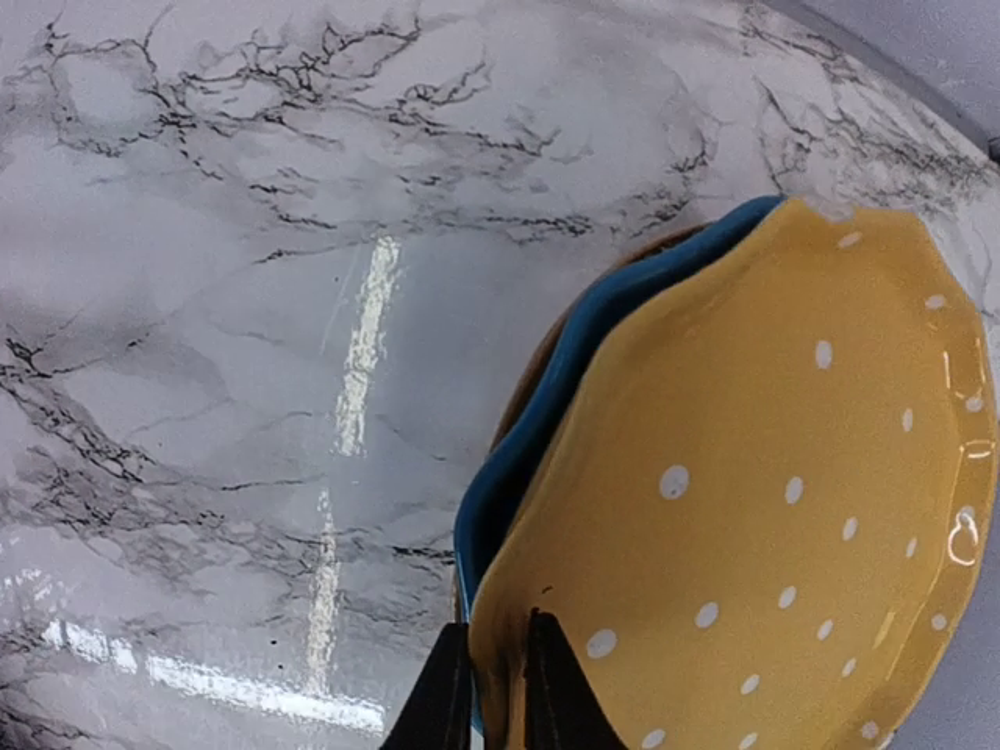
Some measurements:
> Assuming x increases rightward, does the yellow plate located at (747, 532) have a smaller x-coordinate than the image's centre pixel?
No.
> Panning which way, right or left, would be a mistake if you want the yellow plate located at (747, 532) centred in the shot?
Left.
